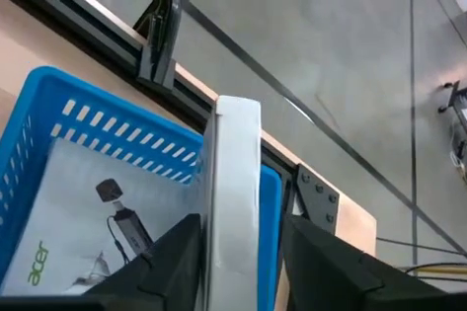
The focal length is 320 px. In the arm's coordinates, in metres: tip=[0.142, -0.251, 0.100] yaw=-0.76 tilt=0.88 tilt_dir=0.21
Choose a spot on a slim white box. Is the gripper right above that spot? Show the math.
Slim white box: at (233, 188)
Going straight down, the gripper lands at: (248, 230)
Error right in the picture ≈ -0.011 m
Error up in the picture ≈ 0.012 m
Picture right, in the arm's axes = (cos(yaw), sin(yaw)) = (cos(-0.76), sin(-0.76)) = (0.725, -0.689)
Picture up, in the arm's axes = (-sin(yaw), cos(yaw)) = (0.689, 0.725)
Move = error right × picture right + error up × picture up = -0.011 × (0.725, -0.689) + 0.012 × (0.689, 0.725) = (0.000, 0.016) m
New position = tip + move = (0.142, -0.251) + (0.000, 0.016) = (0.142, -0.235) m
Distance to move = √(0.000² + 0.016²) = 0.016 m
Lined up (within 0.02 m)? 0.016 < 0.02, so yes
